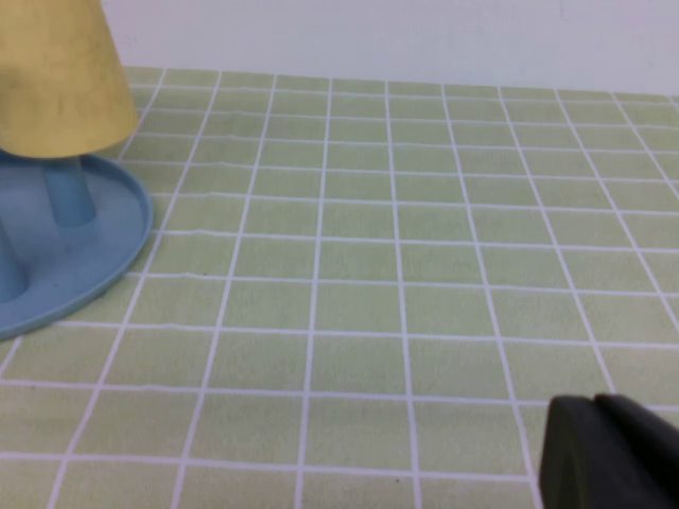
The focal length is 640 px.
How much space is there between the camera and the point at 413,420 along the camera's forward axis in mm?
314

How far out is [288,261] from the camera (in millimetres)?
401

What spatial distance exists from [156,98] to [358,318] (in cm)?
30.8

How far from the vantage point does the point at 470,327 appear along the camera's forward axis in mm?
364

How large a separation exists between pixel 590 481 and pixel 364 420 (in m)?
0.233

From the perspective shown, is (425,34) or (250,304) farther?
(425,34)

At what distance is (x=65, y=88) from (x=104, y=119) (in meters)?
0.027

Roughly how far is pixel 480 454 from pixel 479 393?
0.117ft

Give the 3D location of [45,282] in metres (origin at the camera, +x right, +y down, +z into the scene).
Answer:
(-0.165, 0.011, 0.371)

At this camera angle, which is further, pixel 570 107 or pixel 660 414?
pixel 570 107

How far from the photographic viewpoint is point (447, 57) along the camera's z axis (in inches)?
22.78

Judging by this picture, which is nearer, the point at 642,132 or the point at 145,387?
the point at 145,387

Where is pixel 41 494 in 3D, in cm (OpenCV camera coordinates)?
(-12.4, 9.9, 27.6)

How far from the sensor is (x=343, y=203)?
45.1 centimetres

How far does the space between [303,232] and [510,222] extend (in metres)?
0.143

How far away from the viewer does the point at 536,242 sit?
42.5 cm

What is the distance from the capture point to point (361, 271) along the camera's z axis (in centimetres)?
39.6

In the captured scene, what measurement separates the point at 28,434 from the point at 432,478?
7.34 inches

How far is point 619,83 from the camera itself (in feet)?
1.924

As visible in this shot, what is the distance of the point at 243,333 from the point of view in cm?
35.2

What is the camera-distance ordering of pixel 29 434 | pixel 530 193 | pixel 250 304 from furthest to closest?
pixel 530 193
pixel 250 304
pixel 29 434

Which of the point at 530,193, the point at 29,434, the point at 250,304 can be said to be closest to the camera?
the point at 29,434

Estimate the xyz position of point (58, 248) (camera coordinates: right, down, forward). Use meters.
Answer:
(-0.167, -0.009, 0.395)
